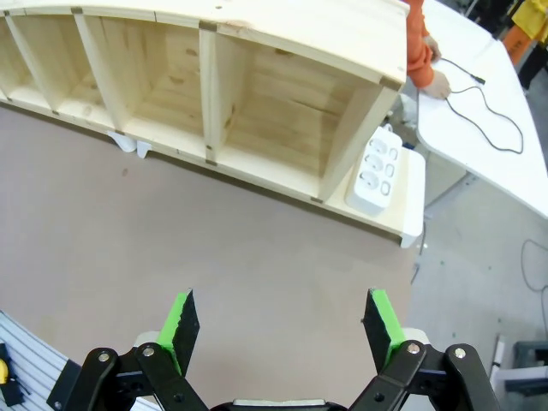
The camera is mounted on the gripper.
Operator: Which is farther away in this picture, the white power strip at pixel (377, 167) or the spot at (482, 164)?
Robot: The spot at (482, 164)
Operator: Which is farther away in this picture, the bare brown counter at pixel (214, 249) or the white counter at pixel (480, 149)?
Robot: The white counter
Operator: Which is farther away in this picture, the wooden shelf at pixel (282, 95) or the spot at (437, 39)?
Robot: The spot at (437, 39)
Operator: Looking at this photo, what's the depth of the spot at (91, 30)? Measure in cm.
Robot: About 30.7 cm
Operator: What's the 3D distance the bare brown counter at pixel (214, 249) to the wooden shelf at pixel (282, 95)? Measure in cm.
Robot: About 31.4 cm
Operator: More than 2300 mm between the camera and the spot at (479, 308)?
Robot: No
